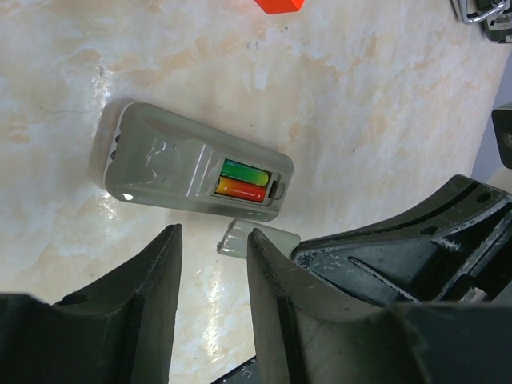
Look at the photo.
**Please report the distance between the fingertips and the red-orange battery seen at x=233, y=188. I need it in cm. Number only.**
6

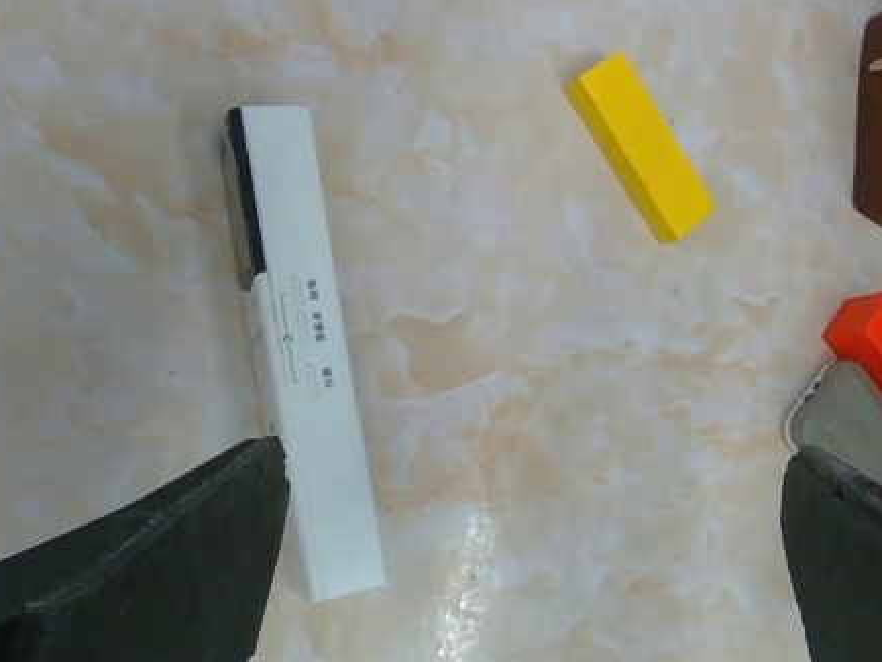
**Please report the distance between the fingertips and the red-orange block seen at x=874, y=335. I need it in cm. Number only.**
28

